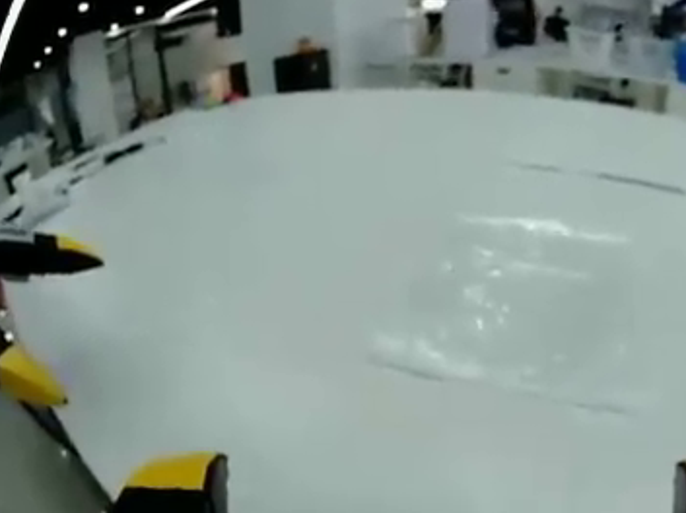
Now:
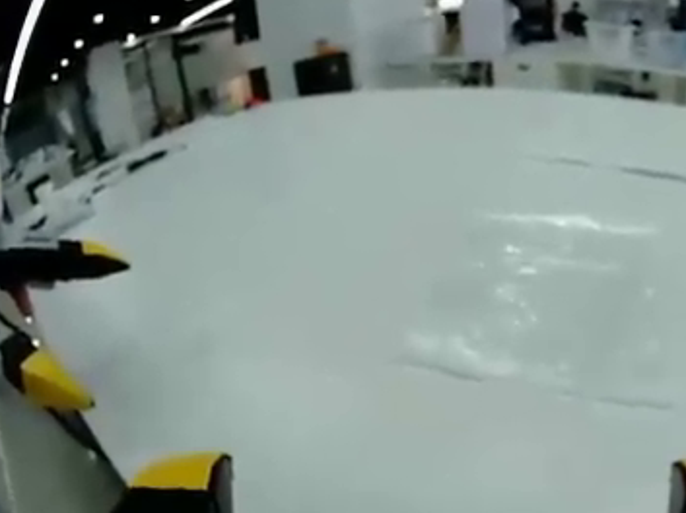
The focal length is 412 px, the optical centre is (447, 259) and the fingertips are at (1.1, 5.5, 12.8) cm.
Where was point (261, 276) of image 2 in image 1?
[234, 273]
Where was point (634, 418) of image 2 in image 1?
[603, 423]
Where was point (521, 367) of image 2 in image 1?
[488, 370]
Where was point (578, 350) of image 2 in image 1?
[546, 354]
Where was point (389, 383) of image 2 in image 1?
[358, 384]
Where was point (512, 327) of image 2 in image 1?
[477, 330]
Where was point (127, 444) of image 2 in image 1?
[98, 441]
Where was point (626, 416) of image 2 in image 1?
[595, 421]
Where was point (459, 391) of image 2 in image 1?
[430, 393]
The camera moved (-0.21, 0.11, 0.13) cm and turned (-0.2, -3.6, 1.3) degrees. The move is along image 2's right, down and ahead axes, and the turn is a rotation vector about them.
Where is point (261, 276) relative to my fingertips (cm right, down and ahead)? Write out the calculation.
In image 1: (234, 273)
Lens distortion: too large to triangulate
Depth ≈ 33.1 cm
Right of the camera ≈ -16.1 cm
Down from the camera ≈ 1.5 cm
Offset = (right, down, depth) - fingertips = (-16.1, 1.5, 33.1) - (1.1, 5.5, 12.8) = (-17.2, -4.0, 20.3) cm
Between the fingers? no
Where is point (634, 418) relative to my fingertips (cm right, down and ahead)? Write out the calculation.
In image 1: (603, 423)
Lens distortion: too large to triangulate
Depth ≈ 19.4 cm
Right of the camera ≈ 10.1 cm
Down from the camera ≈ 8.6 cm
Offset = (right, down, depth) - fingertips = (10.1, 8.6, 19.4) - (1.1, 5.5, 12.8) = (9.0, 3.1, 6.6) cm
Between the fingers? no
